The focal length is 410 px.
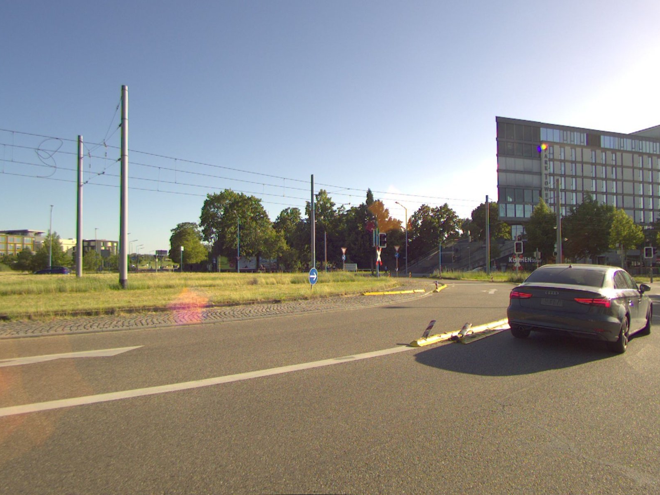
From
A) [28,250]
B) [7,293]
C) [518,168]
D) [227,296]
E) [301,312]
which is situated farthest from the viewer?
[518,168]

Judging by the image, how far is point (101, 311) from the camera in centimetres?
949

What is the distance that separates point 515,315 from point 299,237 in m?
58.0

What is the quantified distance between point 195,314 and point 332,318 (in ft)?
10.5

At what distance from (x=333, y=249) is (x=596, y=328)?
5753 cm

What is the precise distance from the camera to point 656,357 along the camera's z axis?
21.2 ft

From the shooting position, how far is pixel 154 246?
62231 mm

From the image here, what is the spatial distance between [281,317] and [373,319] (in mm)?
2222

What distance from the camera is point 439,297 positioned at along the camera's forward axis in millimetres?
15040

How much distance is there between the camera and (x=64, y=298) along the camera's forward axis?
37.4 ft

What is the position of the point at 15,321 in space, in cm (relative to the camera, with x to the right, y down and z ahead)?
(-632, 144, 788)

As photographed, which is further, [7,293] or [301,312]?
[7,293]

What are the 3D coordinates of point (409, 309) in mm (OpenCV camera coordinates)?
(2203, 1679, 11437)

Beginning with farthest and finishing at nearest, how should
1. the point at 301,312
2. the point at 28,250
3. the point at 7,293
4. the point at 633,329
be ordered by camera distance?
the point at 28,250, the point at 7,293, the point at 301,312, the point at 633,329

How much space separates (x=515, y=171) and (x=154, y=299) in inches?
3275

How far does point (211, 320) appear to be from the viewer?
9.03 m

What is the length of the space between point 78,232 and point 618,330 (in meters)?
26.1

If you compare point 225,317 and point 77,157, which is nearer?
point 225,317

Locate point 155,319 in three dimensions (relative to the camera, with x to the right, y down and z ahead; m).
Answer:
(-3.77, 1.51, 8.59)

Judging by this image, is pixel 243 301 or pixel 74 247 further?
pixel 74 247

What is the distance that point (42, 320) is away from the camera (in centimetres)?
805

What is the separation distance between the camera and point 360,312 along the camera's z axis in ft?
35.0

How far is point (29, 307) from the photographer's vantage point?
29.4ft
